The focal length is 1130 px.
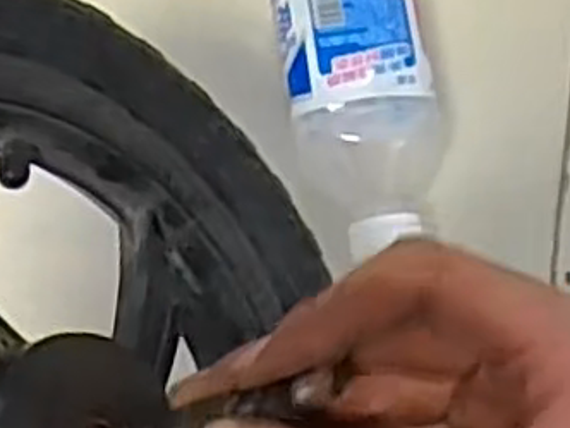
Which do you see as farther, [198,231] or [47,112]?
[198,231]

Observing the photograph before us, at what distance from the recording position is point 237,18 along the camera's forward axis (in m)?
0.547

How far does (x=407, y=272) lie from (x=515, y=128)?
314 millimetres

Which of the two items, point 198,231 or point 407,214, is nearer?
point 198,231

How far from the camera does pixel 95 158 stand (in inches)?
12.79

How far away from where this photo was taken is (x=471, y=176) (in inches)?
20.47

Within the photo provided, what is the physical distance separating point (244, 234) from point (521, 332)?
143 mm

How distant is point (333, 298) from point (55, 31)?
0.122 metres

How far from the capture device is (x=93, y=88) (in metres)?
0.319

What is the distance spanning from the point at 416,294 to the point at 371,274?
0.033 ft

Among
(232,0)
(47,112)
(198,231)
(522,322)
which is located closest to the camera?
(522,322)

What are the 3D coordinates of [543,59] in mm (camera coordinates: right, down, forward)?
(124, -74, 537)

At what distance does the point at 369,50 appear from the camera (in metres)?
0.473

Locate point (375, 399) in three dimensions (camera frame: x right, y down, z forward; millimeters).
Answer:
(21, 42, 263)

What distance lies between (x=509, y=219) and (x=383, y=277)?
0.297 m

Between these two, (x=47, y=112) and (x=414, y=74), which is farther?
(x=414, y=74)

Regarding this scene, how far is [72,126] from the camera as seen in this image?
0.315 m

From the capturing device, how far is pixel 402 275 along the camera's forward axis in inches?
9.07

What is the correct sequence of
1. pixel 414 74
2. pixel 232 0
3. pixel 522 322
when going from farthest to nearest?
pixel 232 0, pixel 414 74, pixel 522 322

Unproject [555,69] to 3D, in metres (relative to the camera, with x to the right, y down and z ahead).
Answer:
(0.129, -0.069, 0.535)

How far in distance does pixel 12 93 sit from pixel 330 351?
11.8 centimetres

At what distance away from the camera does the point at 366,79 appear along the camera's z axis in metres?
0.471

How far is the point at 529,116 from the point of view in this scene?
0.529m
